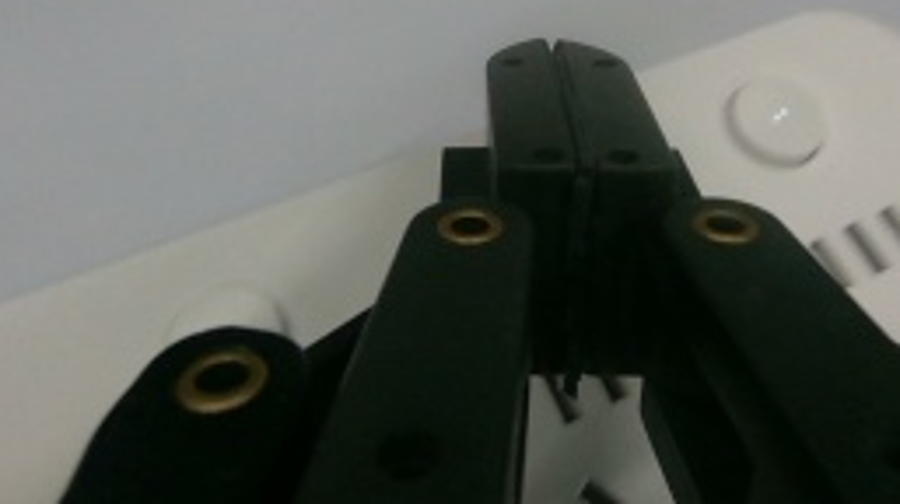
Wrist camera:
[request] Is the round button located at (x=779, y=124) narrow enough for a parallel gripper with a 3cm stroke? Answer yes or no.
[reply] Yes.
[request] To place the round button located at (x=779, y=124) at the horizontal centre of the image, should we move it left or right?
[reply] Left.
